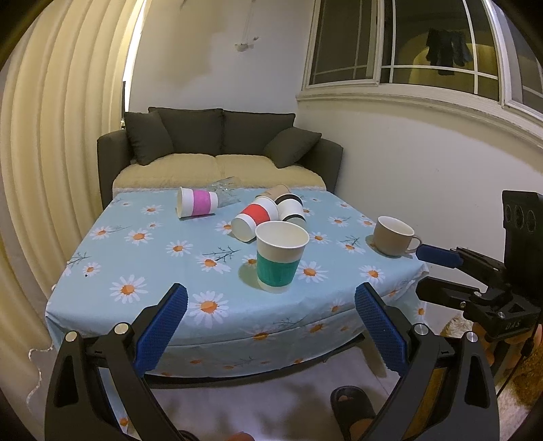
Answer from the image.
> Is the spot at pixel (254,64) in front of the red-banded cup, as seen from the camera?
no
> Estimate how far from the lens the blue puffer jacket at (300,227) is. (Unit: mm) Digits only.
not found
> I need to know: is the pink-banded cup over 720 millimeters from the camera?
no
> How far is the spot at pixel (427,255) from where the picture was taken in mm? Digits only.
186
